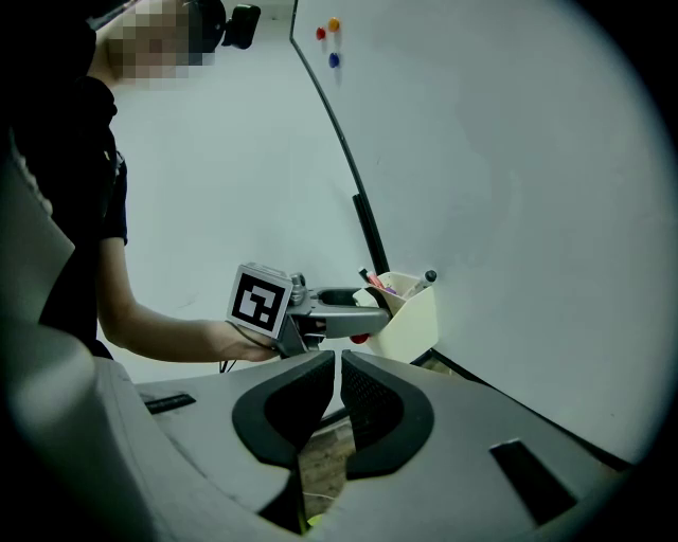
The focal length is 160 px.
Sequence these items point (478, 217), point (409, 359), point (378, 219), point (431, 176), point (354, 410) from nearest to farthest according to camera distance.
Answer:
point (354, 410)
point (478, 217)
point (431, 176)
point (409, 359)
point (378, 219)

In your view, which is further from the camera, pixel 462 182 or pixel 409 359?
pixel 409 359

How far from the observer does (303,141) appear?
66.6 cm

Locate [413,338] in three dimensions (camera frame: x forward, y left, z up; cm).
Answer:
(20.2, -10.3, -9.5)

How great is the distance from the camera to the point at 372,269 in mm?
844

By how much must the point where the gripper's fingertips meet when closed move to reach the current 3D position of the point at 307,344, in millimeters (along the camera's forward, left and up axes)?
(91, 35, -45)

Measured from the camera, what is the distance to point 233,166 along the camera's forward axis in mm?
572

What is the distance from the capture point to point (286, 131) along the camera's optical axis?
24.85 inches

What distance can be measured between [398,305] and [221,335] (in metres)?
0.233

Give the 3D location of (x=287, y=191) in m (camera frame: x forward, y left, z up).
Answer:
(0.668, 0.237, 0.362)

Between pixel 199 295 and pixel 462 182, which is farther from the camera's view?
pixel 199 295

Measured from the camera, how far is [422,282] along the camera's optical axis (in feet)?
0.661

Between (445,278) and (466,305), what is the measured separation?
0.136 ft

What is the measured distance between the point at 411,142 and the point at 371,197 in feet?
0.421

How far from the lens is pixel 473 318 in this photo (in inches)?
6.03

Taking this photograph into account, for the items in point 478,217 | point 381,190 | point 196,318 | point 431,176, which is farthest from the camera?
point 196,318

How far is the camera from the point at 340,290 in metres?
0.261

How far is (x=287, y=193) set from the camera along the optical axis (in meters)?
0.669

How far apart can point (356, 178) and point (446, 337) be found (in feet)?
1.035

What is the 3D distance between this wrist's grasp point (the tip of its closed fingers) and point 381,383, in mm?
49

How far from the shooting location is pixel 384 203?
0.241 metres

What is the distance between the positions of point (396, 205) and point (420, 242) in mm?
64

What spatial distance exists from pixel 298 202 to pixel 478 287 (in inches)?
28.54

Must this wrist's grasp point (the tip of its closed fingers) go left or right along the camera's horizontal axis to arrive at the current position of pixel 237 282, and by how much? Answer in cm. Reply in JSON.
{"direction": "left", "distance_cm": 10.0}

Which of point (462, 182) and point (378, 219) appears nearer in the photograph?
point (462, 182)

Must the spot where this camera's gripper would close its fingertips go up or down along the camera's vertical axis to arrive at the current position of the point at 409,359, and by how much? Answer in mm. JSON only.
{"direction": "down", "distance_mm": 79}

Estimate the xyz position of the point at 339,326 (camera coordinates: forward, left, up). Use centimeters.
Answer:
(17.8, 0.0, -6.5)
